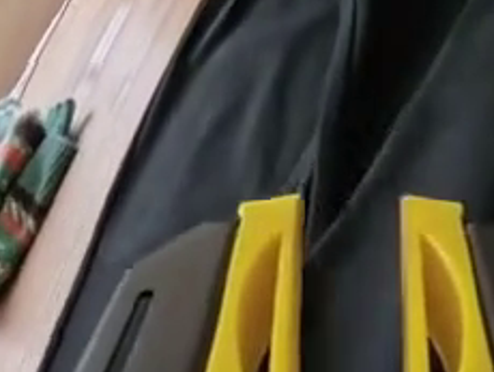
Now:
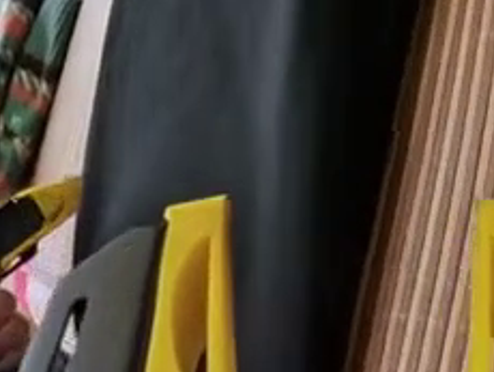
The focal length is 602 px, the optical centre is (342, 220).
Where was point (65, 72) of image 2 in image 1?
[51, 214]
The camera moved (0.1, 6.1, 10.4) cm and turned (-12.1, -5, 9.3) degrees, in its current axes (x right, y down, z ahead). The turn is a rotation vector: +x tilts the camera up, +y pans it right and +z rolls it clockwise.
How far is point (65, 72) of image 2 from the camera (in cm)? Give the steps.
Same point in image 1: (51, 214)
Lens distortion: too large to triangulate
Depth by eye ≈ 64.7 cm
